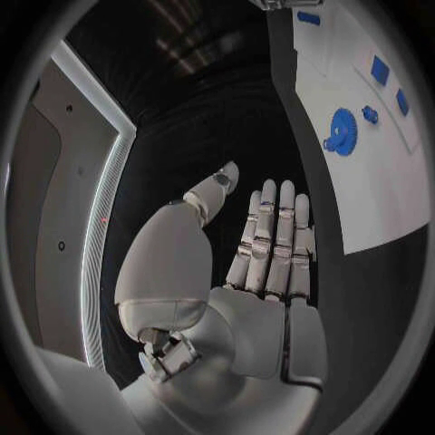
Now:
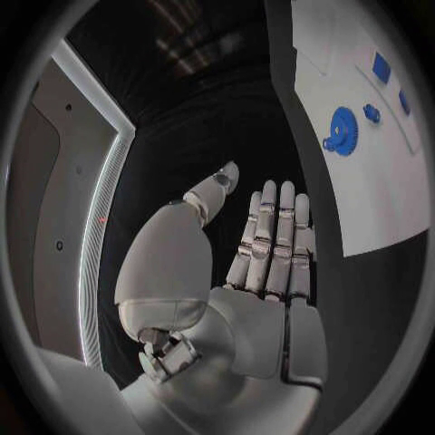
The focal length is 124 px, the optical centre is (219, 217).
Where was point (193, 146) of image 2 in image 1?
[194, 146]
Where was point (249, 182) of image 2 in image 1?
[249, 182]
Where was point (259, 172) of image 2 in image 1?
[260, 172]
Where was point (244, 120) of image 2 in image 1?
[244, 119]
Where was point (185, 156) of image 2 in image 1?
[186, 156]
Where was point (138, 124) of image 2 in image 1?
[138, 124]
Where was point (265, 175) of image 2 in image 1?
[265, 174]
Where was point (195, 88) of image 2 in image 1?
[195, 88]
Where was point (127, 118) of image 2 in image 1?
[128, 118]
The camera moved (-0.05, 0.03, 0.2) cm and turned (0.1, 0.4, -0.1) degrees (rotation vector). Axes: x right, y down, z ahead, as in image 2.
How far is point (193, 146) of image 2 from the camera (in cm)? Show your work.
Same point in image 1: (194, 146)
Lens distortion: too large to triangulate
Estimated depth ~ 91.9 cm
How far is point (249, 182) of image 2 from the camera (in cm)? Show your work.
Same point in image 1: (249, 182)
Lens distortion: too large to triangulate
Estimated depth ~ 69.9 cm
